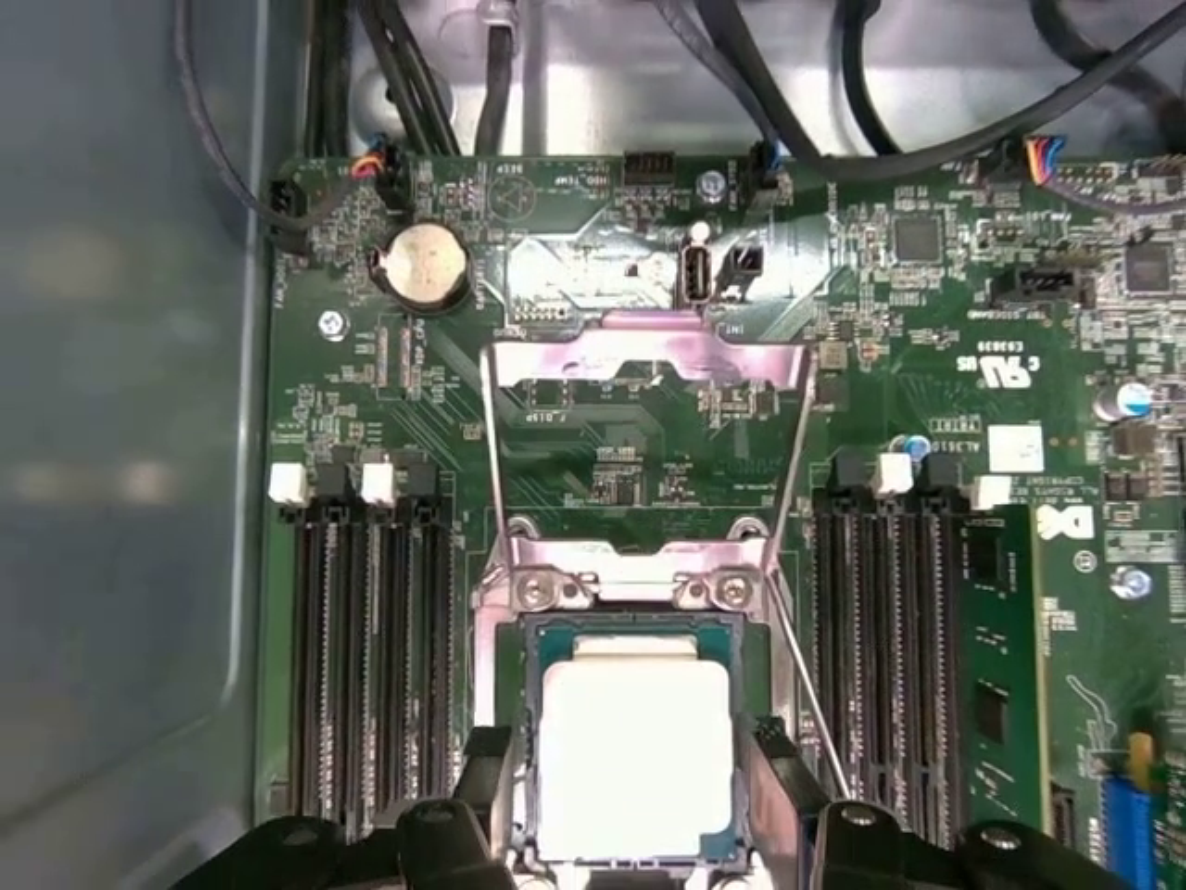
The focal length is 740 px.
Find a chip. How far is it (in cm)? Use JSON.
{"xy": [916, 232], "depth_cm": 18.4}
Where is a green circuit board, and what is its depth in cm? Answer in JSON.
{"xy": [883, 277], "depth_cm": 18.4}
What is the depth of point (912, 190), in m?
0.19
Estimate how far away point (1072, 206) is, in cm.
18.5
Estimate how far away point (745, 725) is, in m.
0.15
